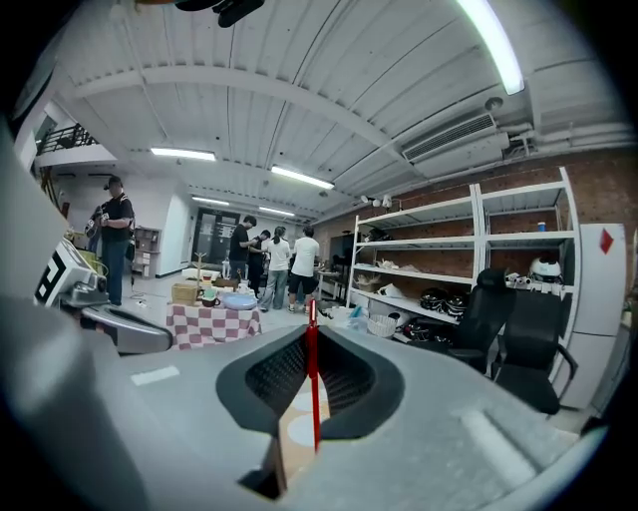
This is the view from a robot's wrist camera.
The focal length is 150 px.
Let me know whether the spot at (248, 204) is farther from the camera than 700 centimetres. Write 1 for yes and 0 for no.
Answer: 0
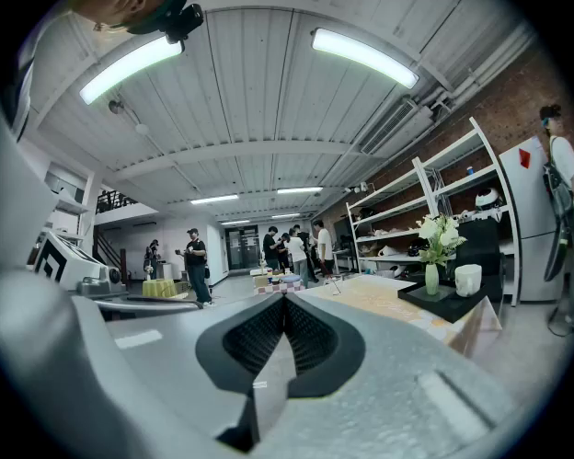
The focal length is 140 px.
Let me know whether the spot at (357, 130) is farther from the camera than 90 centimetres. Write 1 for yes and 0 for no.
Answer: 1
